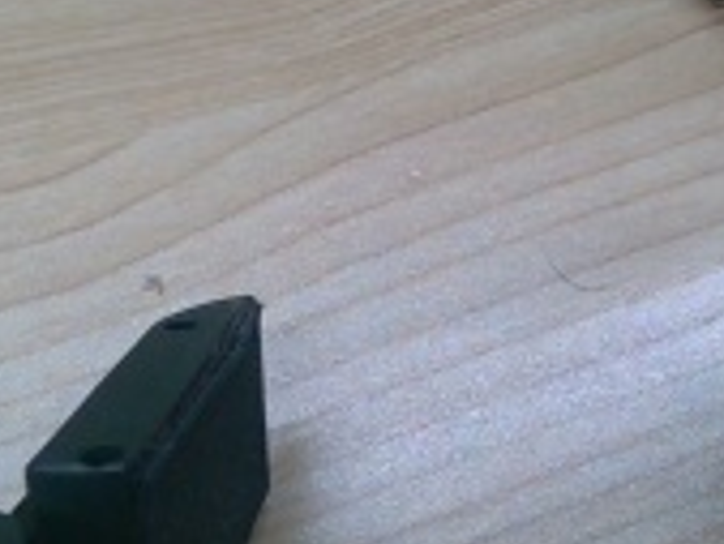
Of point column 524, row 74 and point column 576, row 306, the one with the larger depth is point column 524, row 74.
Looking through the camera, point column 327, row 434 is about 5.8 in away.
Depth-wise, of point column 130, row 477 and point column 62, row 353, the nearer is point column 130, row 477.
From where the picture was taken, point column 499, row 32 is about 7.7 in away.
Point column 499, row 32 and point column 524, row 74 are 0.5 in apart.
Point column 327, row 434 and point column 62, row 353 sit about 1.8 in from each other.
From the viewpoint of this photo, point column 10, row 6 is 7.8 in away.
